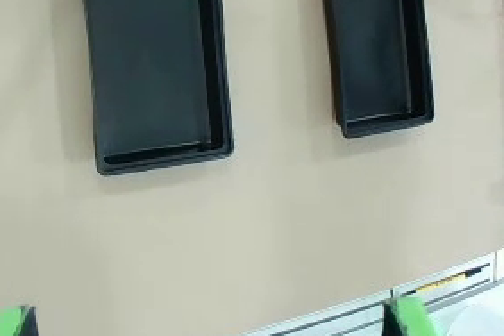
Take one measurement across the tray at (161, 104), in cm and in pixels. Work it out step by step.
Real span ~ 12.9 cm
Edges: (91, 71), (223, 60)
Apparent span = sqrt((223 - 91)**2 + (71 - 60)**2) = 132 px
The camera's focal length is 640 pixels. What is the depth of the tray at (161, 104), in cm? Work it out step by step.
Depth = focal length * real span / apparent span = 640 * 12.9 / 132 = 62.5 cm
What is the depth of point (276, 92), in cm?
68.1
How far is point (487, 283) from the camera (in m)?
1.032
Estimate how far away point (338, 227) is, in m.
0.727
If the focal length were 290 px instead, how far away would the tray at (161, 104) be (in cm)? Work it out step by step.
Depth = focal length * real span / apparent span = 290 * 12.9 / 132 = 28.3 cm
